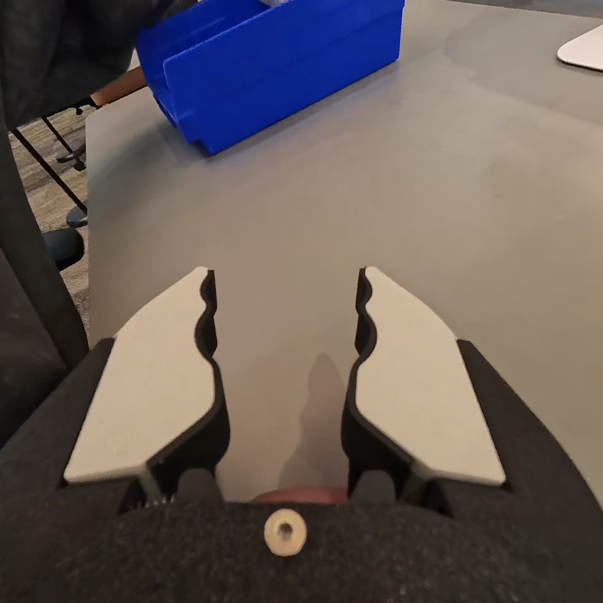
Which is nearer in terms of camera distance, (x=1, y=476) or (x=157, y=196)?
(x=1, y=476)

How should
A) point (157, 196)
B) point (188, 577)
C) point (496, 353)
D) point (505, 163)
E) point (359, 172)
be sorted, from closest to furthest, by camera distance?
point (188, 577), point (496, 353), point (505, 163), point (359, 172), point (157, 196)

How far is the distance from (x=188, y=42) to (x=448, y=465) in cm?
59.1

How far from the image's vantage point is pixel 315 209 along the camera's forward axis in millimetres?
290

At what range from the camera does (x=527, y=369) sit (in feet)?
0.570

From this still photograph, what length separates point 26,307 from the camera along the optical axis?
0.802 ft

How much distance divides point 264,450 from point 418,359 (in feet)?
0.403

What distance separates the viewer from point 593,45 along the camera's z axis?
12.83 inches

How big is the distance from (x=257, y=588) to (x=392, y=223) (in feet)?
0.800

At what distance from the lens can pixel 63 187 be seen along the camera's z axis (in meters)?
1.762

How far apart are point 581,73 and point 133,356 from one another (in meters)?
0.429

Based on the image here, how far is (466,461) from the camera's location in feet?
0.211

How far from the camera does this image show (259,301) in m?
0.242

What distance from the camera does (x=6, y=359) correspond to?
17.8 centimetres

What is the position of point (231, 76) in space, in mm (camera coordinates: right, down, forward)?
(-71, -229, 342)

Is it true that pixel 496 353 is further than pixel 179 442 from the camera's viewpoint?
Yes

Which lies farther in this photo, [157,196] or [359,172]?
[157,196]

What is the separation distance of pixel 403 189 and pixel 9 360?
28.7 cm

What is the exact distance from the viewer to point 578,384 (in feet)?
0.540

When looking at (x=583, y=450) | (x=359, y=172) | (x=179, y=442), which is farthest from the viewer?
(x=359, y=172)

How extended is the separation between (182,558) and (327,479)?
132 mm

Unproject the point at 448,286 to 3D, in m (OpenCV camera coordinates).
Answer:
(0.090, -0.010, 0.213)

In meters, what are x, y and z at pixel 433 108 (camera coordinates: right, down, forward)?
(0.129, -0.191, 0.337)
